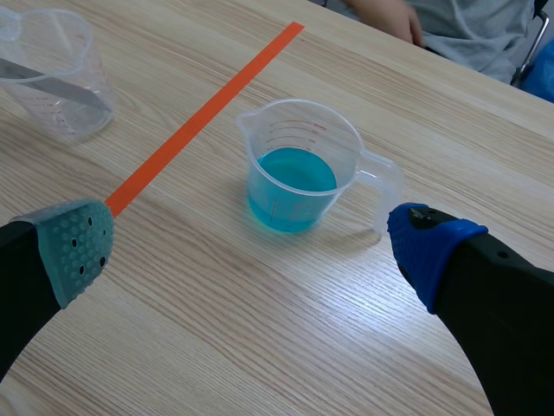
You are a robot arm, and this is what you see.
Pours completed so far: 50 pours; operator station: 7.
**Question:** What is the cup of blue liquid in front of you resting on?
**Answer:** A light wood-grain table

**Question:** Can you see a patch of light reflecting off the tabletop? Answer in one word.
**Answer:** Yes

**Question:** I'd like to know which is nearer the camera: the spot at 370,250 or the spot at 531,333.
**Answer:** spot at 531,333

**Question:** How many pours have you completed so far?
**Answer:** 50 pours

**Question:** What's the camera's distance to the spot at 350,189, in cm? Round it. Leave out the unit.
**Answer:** 35

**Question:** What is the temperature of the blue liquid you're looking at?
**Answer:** I can't tell how warm or cold the liquid is from a photo.

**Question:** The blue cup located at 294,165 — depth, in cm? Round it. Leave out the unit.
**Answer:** 32

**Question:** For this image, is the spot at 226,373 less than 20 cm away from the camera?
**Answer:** no

